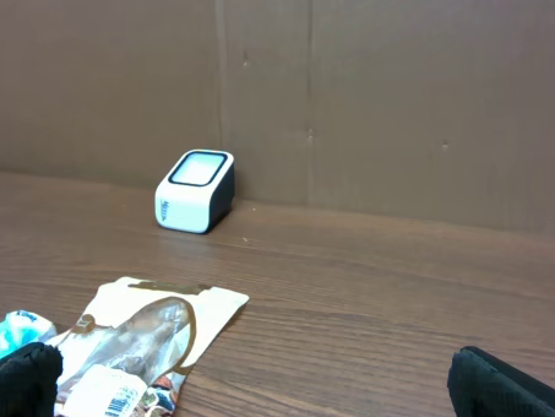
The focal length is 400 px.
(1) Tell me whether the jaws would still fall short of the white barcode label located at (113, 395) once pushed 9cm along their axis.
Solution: yes
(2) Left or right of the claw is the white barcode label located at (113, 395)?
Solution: left
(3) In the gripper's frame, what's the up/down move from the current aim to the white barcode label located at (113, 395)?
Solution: 15.6cm down
